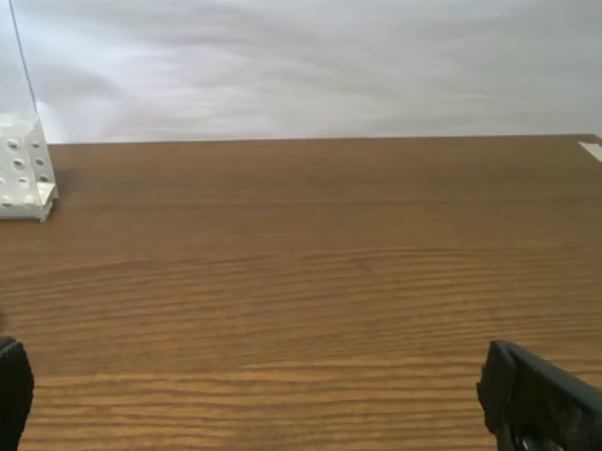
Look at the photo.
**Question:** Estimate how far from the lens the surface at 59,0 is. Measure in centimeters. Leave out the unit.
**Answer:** 49.9

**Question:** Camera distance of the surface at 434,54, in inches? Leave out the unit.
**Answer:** 23.7

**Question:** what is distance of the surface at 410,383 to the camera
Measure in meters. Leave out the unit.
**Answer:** 0.310

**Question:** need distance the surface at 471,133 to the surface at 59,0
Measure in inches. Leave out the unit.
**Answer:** 21.8

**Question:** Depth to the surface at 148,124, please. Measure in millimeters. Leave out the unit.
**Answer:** 592

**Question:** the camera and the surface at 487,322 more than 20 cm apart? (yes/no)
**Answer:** yes

